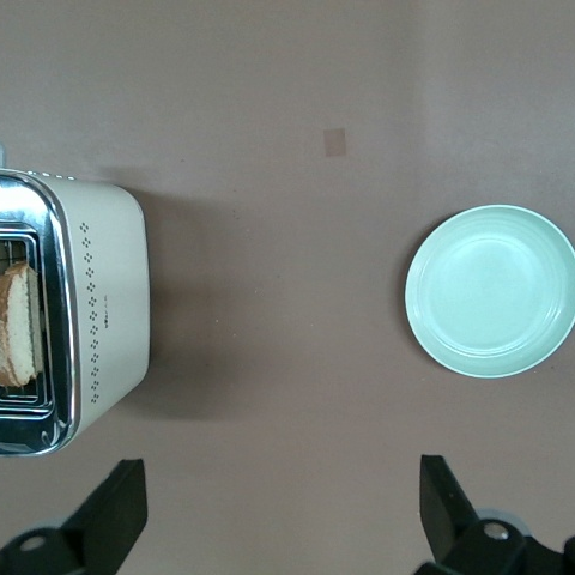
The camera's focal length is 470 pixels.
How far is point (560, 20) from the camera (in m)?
0.495
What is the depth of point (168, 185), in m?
0.537
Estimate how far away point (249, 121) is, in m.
0.523
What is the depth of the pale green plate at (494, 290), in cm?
54.1
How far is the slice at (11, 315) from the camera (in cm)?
37.3
